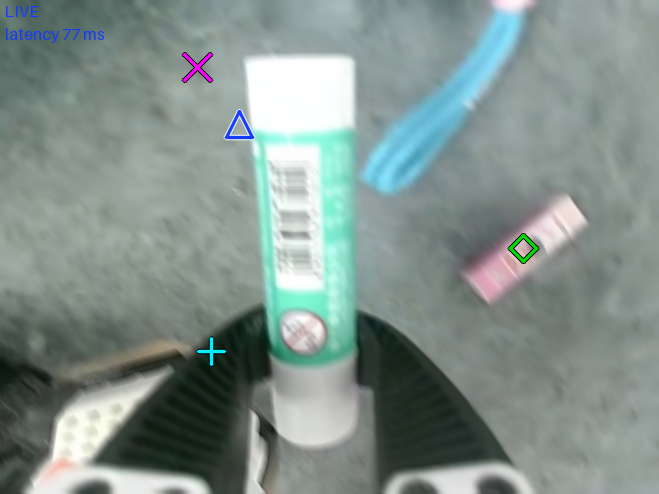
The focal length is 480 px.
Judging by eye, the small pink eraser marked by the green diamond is 22 centimetres from the camera.
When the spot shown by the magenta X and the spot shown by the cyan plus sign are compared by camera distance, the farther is the spot shown by the magenta X.
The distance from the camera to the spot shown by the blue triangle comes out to 21 centimetres.
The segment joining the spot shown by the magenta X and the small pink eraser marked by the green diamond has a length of 17 centimetres.
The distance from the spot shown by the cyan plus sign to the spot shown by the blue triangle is 13 centimetres.
